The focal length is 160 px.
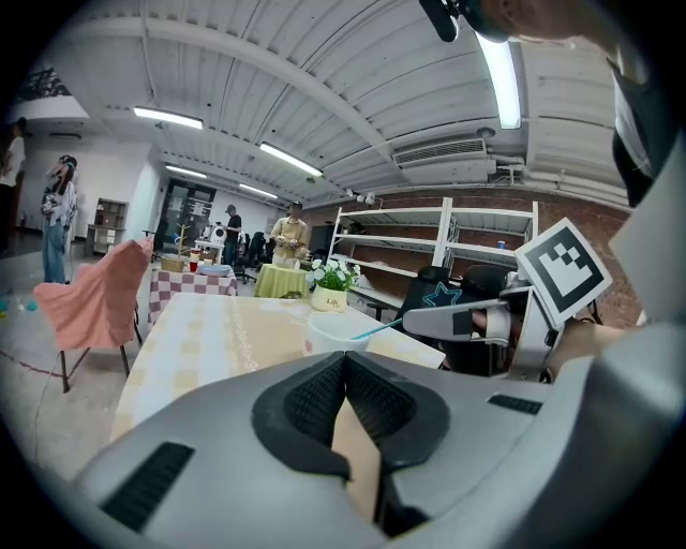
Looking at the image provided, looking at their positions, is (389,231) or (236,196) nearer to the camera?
(389,231)

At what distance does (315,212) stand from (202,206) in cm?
390.4

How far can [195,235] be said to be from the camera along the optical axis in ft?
12.703

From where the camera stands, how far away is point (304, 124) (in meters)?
1.929

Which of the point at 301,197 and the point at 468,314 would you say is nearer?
the point at 468,314

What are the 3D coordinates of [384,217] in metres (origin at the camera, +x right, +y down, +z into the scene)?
(0.703, -0.950, 2.577)

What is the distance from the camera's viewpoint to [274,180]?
4143 millimetres

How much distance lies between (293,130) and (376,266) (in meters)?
2.617

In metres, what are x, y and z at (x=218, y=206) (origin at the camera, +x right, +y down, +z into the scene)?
(-4.103, -2.233, 4.350)

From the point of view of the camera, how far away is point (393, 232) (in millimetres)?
2870

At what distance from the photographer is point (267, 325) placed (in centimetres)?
34.6

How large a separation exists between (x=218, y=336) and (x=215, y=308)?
13.5 centimetres

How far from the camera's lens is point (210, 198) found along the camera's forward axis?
13.851 feet

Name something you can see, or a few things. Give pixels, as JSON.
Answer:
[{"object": "cup", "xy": [331, 332]}]

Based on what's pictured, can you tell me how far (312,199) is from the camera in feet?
16.768

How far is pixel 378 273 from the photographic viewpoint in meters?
2.926

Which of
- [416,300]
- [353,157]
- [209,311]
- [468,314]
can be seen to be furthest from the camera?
[353,157]

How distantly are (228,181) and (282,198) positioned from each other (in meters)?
1.854
